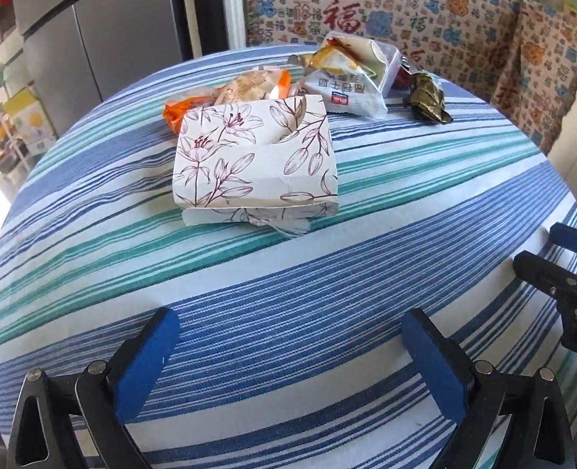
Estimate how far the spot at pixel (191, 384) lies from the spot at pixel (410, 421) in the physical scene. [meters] 0.096 meters.
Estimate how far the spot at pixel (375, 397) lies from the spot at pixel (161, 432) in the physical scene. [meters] 0.093 meters.
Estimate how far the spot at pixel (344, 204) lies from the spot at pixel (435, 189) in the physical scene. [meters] 0.072 meters.
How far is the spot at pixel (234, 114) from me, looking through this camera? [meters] 0.128 meters.
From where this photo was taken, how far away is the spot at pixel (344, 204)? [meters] 0.152 meters.
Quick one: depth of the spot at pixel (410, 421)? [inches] 3.2 inches.
